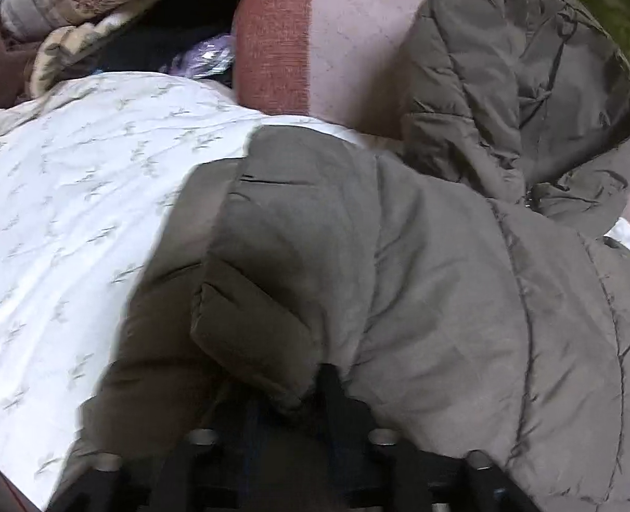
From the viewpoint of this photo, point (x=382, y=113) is 305 millimetres away.
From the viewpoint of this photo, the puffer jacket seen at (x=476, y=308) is 121 millimetres away.
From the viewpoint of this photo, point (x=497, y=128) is 190 millimetres away.
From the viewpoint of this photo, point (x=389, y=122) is 308 millimetres away.
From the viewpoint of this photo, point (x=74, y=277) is 191 millimetres away.
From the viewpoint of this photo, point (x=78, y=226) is 216 millimetres away.
